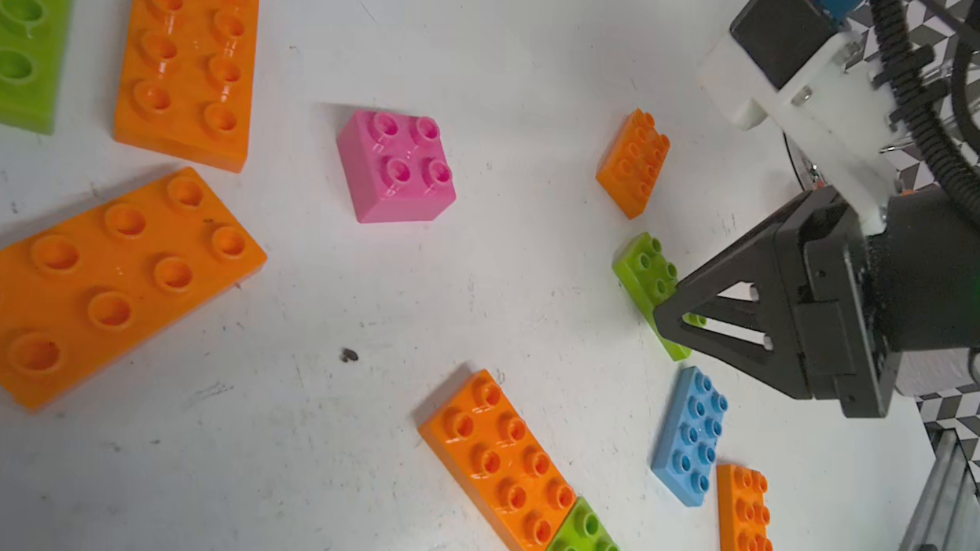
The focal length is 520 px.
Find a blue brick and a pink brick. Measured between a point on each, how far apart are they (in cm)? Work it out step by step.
Blue brick: at (696, 412), depth: about 27.6 cm
Pink brick: at (398, 169), depth: about 18.5 cm
Gap in the image plane: about 16.1 cm
Depth gap = 27.6 - 18.5 = 9.1 cm
Distance = sqrt(gap in the image plane^2 + depth gap^2) = sqrt(16.1^2 + 9.1^2) = 18.5 cm
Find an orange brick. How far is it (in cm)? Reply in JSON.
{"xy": [57, 303], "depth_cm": 12.5}
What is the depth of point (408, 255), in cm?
20.3
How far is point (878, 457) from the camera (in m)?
0.444
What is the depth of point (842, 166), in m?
0.191
